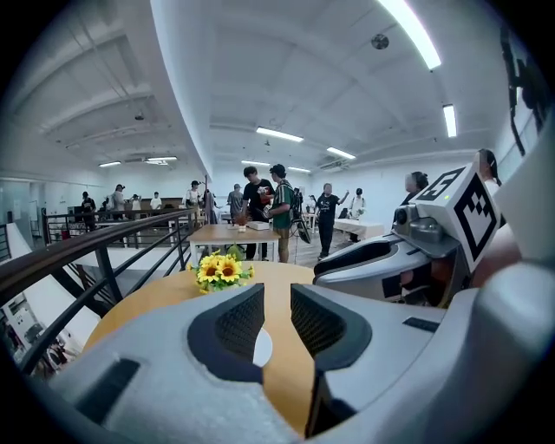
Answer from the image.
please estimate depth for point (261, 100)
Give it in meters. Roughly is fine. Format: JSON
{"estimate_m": 2.3}

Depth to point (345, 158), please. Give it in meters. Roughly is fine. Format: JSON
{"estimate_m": 5.0}

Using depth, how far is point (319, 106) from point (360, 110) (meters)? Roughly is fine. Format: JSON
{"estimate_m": 1.1}

